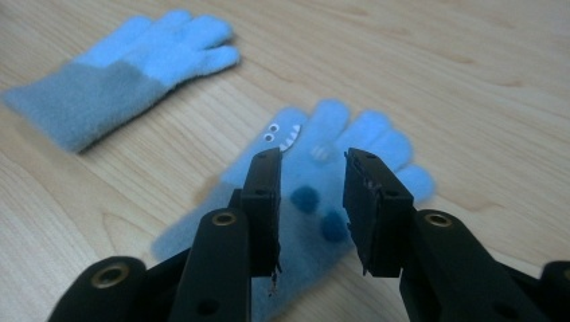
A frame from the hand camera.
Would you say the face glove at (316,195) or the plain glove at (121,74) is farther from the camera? The plain glove
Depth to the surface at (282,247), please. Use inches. About 5.1 in
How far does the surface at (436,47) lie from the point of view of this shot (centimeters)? About 21.1 cm
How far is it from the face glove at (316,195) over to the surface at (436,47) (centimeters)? About 15.1 cm
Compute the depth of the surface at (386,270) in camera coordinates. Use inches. About 3.0 in
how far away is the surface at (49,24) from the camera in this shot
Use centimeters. About 21.4 cm
